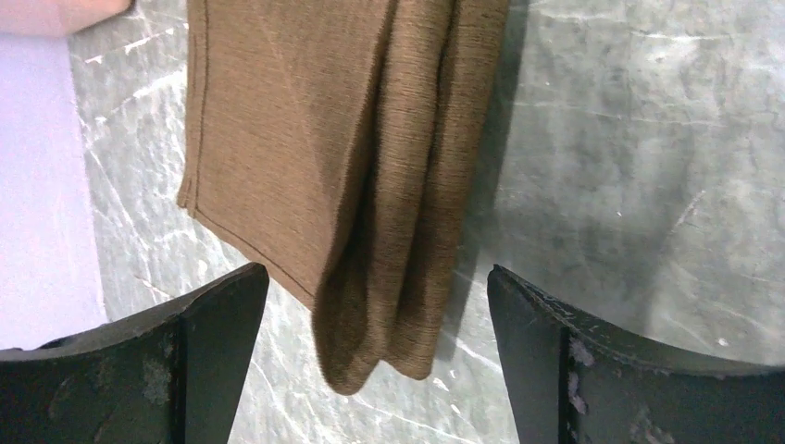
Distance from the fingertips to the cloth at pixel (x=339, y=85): 95mm.
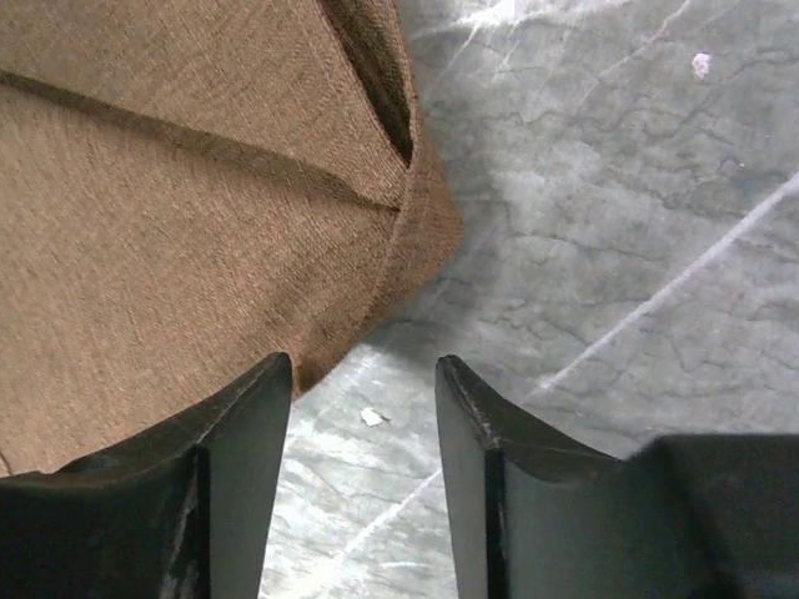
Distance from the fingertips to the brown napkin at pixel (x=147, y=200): 87mm.
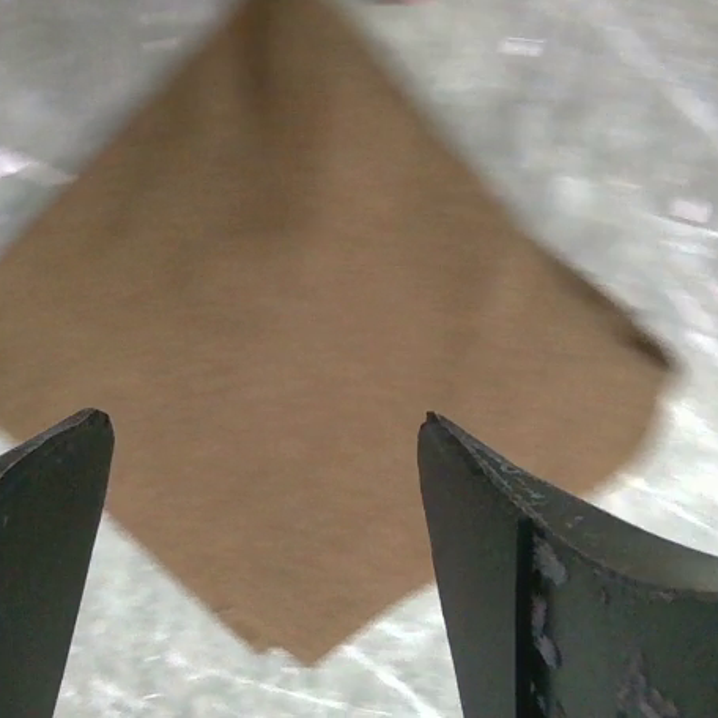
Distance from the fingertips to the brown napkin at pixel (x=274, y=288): 152mm.
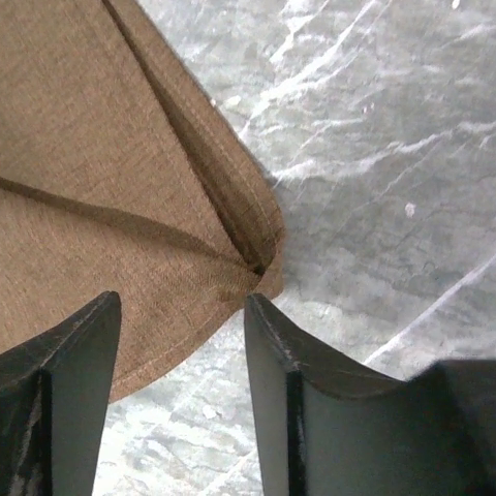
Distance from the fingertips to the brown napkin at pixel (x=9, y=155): 144mm.
